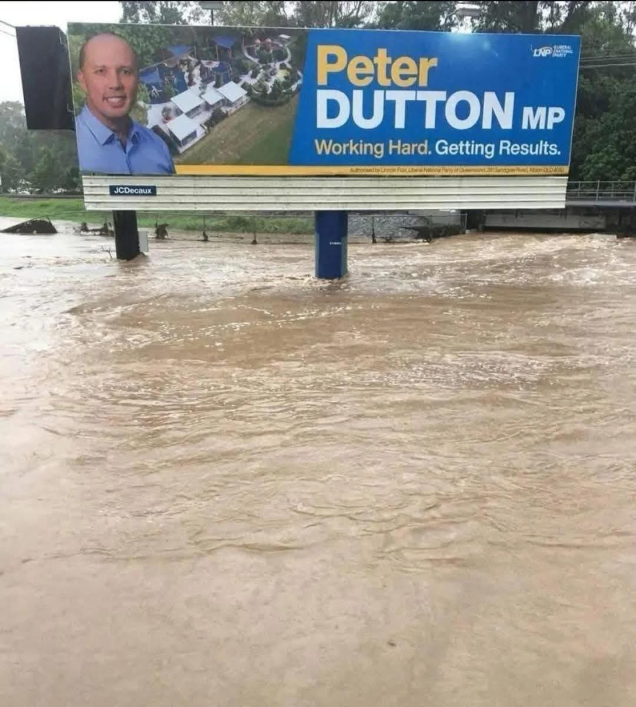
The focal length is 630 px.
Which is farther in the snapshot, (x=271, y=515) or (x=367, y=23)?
(x=367, y=23)

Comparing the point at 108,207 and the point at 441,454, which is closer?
the point at 441,454

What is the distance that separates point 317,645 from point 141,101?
13.1 metres

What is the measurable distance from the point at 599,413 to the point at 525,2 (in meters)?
43.0

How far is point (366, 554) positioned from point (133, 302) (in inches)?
417

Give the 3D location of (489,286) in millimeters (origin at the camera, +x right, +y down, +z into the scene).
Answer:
(4196, -1643, 15430)

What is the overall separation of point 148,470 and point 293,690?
116 inches

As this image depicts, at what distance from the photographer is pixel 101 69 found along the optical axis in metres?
13.5

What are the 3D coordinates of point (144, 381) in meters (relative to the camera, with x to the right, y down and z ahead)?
(-2.31, 0.37, 8.44)

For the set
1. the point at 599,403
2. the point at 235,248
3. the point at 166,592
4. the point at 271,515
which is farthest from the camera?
the point at 235,248

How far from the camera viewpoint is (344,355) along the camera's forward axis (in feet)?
31.4

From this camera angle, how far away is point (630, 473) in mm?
5672

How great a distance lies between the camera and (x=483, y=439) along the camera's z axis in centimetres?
641

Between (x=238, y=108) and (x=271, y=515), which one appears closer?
(x=271, y=515)

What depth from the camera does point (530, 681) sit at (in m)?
3.39

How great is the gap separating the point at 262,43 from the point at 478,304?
24.1ft

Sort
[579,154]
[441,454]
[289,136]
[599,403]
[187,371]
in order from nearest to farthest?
1. [441,454]
2. [599,403]
3. [187,371]
4. [289,136]
5. [579,154]

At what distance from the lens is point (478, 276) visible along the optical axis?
1691 cm

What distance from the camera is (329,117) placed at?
14.0 m

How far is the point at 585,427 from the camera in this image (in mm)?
6738

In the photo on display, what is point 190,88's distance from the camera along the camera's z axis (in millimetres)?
13984

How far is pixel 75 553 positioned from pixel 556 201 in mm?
13778

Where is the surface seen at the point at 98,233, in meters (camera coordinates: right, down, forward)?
(-10.68, -5.86, 30.75)
